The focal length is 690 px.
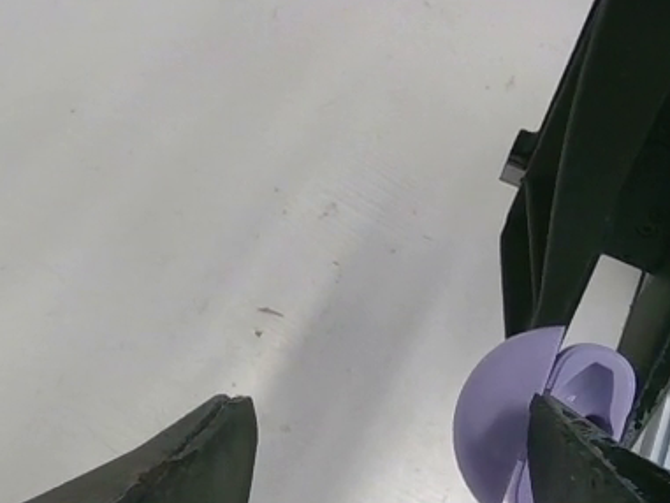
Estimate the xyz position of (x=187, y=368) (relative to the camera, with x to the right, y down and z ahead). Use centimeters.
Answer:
(-8.5, 6.8, 40.2)

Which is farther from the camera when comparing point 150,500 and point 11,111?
point 11,111

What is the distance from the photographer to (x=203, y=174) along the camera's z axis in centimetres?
45.6

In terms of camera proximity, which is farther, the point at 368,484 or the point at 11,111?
the point at 11,111

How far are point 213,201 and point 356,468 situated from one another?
19.0 centimetres

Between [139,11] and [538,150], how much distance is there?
374 mm

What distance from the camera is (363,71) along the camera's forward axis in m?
0.53

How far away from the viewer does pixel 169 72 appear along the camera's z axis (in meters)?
0.48

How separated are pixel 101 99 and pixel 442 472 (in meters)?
0.32

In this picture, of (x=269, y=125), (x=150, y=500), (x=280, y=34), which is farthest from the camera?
(x=280, y=34)

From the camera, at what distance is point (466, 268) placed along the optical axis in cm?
48.8

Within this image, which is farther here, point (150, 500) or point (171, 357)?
point (171, 357)

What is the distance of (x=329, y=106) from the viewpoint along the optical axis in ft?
1.66

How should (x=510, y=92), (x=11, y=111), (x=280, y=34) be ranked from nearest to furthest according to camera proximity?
(x=11, y=111), (x=280, y=34), (x=510, y=92)

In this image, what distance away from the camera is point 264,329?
425mm

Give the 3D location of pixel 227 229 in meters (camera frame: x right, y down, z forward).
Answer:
(-0.067, -0.013, 0.445)

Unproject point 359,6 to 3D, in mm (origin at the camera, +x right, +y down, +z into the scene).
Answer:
(20, -188, 554)

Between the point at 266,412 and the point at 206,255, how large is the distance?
4.08 inches

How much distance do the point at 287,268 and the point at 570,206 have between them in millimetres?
294

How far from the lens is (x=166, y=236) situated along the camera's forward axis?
0.43 metres

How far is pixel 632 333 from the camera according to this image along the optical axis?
0.20 m

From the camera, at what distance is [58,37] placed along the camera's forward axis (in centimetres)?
46.4

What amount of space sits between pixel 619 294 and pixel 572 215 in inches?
15.48
